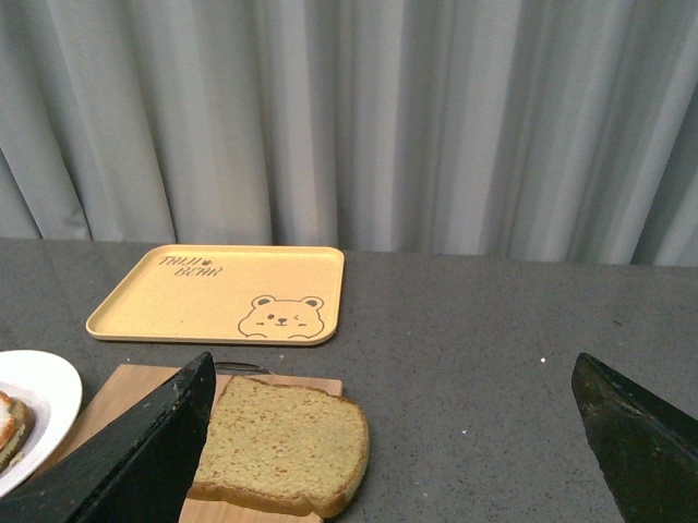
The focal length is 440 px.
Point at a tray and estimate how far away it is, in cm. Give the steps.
Position in the image: (208, 295)
Edge pixels: (110, 293), (341, 296)
Span in pixels = √((341 - 110)² + (296 - 293)²) = 231 px
Real span ≈ 32.0 cm
Distance = focal length × real span / span in pixels = 440 × 32.0 / 231 = 61.0 cm
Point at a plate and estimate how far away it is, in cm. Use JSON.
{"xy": [44, 393], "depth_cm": 42.2}
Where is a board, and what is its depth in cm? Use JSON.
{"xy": [143, 381], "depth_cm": 44.8}
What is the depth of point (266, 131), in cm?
66.0
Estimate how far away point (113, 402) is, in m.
0.43
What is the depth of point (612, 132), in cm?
62.3
